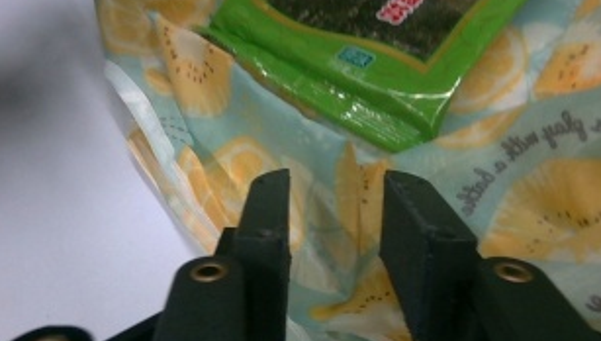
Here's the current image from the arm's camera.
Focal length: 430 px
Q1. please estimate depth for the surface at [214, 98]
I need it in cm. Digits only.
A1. 15.9

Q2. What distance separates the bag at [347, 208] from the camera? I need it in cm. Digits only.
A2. 11.0

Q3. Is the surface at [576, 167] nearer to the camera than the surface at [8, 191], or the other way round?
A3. surface at [576, 167]

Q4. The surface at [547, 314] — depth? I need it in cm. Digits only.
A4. 5.9

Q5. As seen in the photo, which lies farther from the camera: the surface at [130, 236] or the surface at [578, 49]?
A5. surface at [130, 236]

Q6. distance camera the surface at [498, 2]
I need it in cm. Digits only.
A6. 14.5

